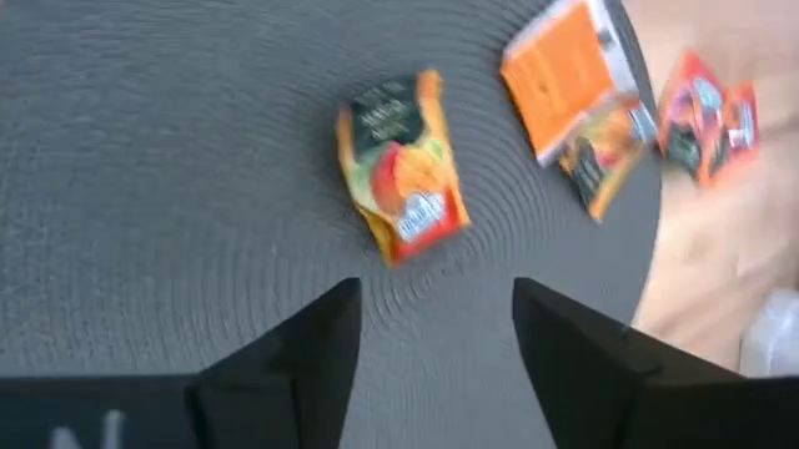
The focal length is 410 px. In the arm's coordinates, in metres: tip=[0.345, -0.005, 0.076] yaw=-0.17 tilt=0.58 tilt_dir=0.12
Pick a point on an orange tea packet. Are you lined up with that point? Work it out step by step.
Orange tea packet: pixel (398, 165)
Where the gripper would land: (325, 241)
Offset right in the image ≈ 0.023 m
Offset up in the image ≈ 0.033 m
Image right, in the arm's axes = (cos(yaw), sin(yaw)) = (cos(-0.17), sin(-0.17)) = (0.986, -0.169)
Image up, in the arm's axes = (-sin(yaw), cos(yaw)) = (0.169, 0.986)
Move = offset right · image right + offset up · image up = 0.023 · (0.986, -0.169) + 0.033 · (0.169, 0.986) = (0.028, 0.029) m
Goal = tip + move = (0.345, -0.005) + (0.028, 0.029) = (0.373, 0.024) m
Length of the move = √(0.028² + 0.029²) = 0.040 m
Lined up (within 0.02 m)? 0.040 ≥ 0.02, so no
